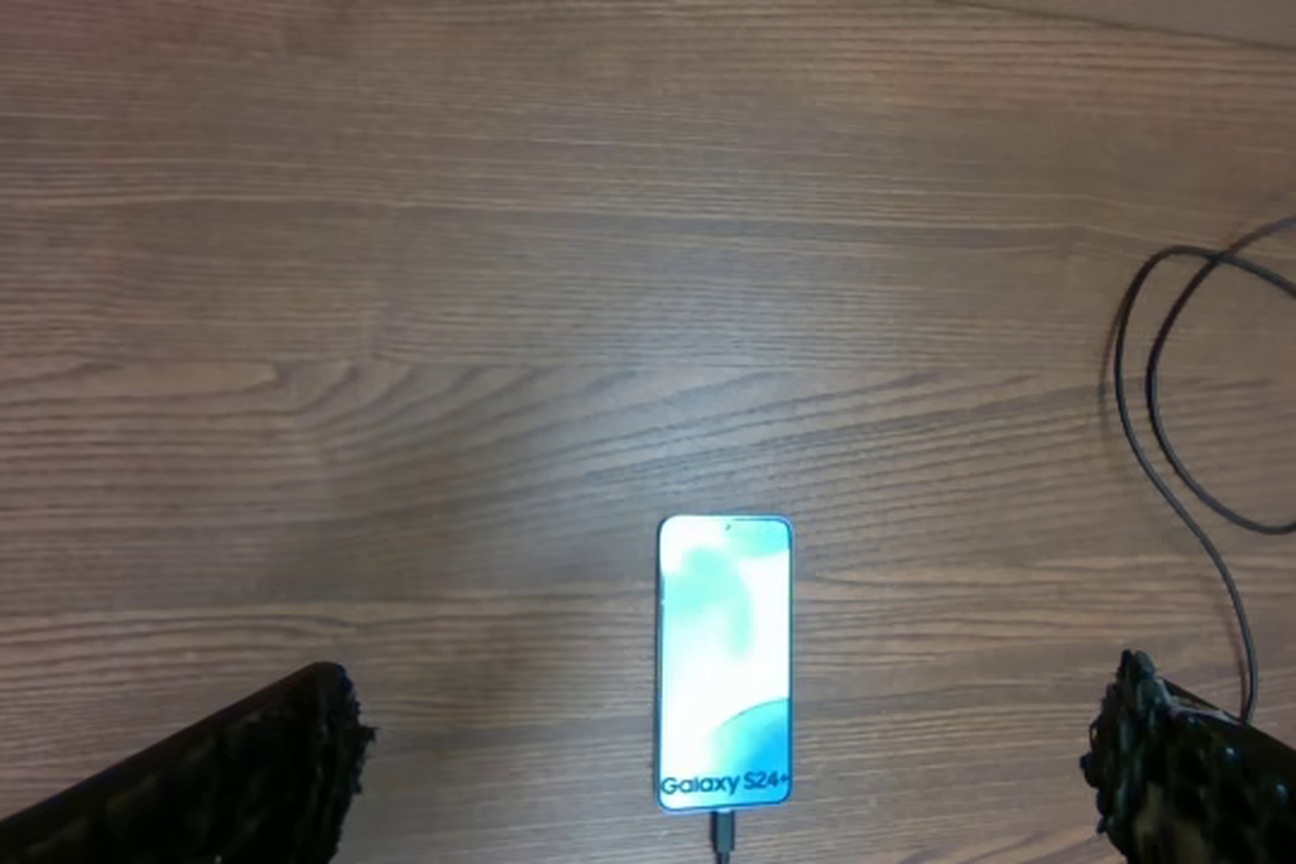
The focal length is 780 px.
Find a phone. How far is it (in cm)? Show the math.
Position in the image: (726, 553)
Edge pixels: (723, 517), (723, 807)
Span in the image = 807 − 517 = 290 px
Physical span ≈ 15.7 cm
Distance from the camera = focal length × physical span / span in the image = 780 × 15.7 / 290 = 42.2 cm
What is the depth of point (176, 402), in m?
0.390
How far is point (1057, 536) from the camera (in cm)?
49.8
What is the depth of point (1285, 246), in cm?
57.1
